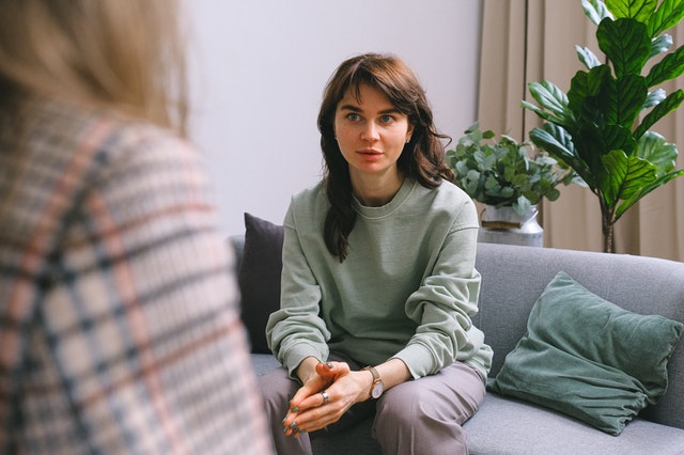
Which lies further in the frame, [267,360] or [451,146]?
[451,146]

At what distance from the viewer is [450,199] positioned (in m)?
2.00

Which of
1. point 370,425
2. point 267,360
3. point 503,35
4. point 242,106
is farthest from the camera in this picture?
point 503,35

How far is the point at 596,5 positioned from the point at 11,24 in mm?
2432

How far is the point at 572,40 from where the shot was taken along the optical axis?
3.72 metres

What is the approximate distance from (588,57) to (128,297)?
2459 mm

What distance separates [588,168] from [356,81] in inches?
36.9

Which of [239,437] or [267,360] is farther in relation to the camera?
[267,360]

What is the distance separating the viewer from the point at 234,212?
3.16 m

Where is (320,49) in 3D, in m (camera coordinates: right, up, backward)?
(-0.09, 0.75, -3.49)

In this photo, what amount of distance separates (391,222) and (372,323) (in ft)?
0.82

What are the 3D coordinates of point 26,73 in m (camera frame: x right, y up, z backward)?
(-0.16, 0.08, -0.42)

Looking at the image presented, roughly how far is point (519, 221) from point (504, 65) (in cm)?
172

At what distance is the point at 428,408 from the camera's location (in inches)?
68.2

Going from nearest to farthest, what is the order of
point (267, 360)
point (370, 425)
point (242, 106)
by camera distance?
point (370, 425), point (267, 360), point (242, 106)

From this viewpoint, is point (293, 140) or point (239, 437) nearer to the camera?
point (239, 437)

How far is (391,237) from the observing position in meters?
2.01

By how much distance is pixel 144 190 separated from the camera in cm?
41

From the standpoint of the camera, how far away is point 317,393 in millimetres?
1703

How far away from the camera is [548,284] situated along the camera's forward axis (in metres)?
2.18

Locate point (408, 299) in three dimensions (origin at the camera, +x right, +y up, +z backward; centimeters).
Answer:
(16, -17, -192)

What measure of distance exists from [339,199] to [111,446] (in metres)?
1.68

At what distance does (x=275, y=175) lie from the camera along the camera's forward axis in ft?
10.9
